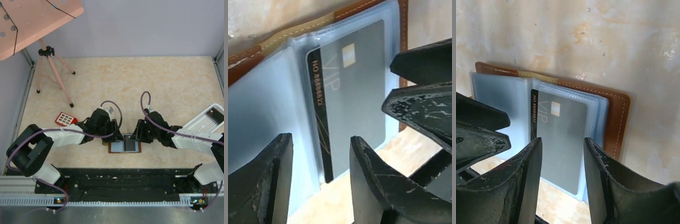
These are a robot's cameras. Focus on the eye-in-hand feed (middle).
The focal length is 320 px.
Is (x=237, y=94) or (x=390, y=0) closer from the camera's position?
(x=237, y=94)

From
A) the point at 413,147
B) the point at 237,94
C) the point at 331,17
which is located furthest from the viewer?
the point at 413,147

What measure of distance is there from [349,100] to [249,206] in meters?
0.114

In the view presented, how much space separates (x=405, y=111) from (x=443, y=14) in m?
0.108

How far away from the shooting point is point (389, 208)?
0.229 ft

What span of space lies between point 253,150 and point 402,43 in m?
0.117

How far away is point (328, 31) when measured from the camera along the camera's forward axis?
0.495 ft

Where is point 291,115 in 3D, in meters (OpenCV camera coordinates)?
(-0.023, 0.002, 0.150)

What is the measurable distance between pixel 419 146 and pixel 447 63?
0.121 meters

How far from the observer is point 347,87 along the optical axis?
173 millimetres

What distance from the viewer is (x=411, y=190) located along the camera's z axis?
0.087 meters

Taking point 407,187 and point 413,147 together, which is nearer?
point 407,187

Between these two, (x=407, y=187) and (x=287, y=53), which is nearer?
(x=407, y=187)

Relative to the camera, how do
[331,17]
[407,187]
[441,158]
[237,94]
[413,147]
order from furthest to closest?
[441,158] → [413,147] → [331,17] → [237,94] → [407,187]

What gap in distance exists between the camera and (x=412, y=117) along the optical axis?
0.160 meters

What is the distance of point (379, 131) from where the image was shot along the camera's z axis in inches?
8.35

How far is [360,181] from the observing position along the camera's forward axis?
10.5 cm

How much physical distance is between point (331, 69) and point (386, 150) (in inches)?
4.39

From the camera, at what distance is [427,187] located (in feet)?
1.107

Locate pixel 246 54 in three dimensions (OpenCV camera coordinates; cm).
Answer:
(-3.7, -2.3, 12.6)

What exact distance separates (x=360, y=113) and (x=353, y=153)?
0.067m

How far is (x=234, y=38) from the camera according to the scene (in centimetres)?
12.8

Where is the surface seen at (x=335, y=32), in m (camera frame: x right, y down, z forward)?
(-0.002, -0.038, 0.153)
